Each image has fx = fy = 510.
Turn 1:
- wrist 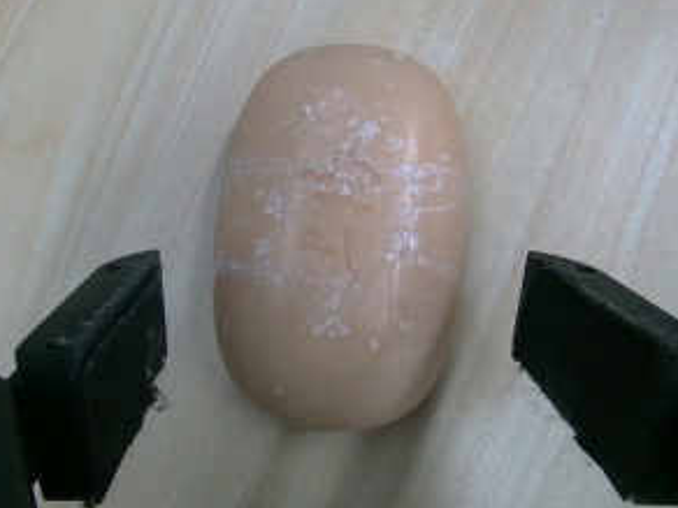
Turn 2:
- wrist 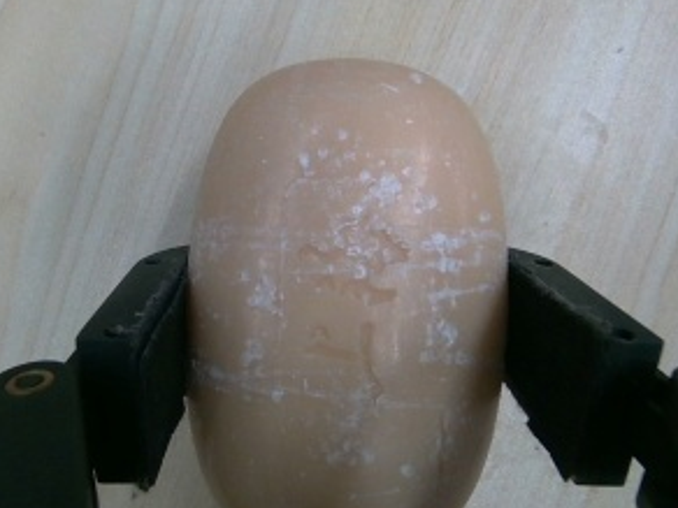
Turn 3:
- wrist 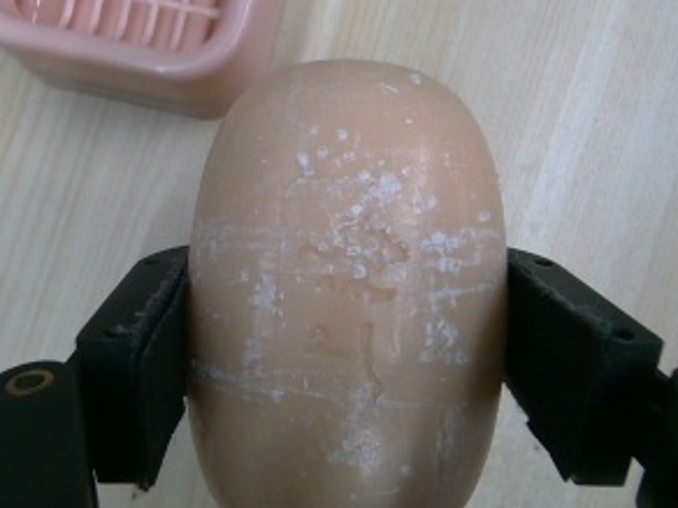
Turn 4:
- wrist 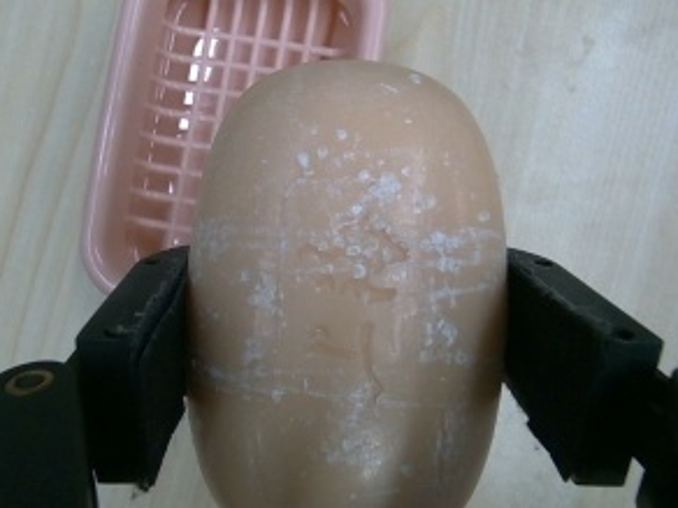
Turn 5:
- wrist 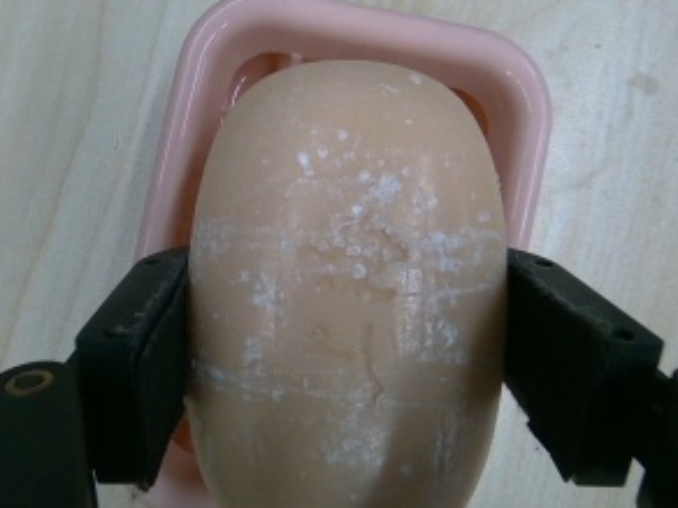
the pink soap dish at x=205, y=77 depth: 11.1 cm
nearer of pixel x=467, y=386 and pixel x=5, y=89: pixel x=467, y=386
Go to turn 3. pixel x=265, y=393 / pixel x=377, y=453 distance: 1.8 cm
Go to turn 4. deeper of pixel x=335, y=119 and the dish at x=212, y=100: the dish at x=212, y=100
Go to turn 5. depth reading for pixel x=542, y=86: 11.2 cm
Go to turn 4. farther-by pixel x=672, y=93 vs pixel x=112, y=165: 3.2 cm
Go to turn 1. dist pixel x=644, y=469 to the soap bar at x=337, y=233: 6.6 cm
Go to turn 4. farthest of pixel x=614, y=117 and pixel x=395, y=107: pixel x=614, y=117
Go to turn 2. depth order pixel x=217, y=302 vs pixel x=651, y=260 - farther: pixel x=651, y=260
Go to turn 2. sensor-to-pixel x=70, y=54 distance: 12.6 cm
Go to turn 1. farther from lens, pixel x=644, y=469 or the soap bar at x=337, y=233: the soap bar at x=337, y=233
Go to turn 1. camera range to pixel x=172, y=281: 13.7 cm
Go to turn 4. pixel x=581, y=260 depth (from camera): 18.9 cm
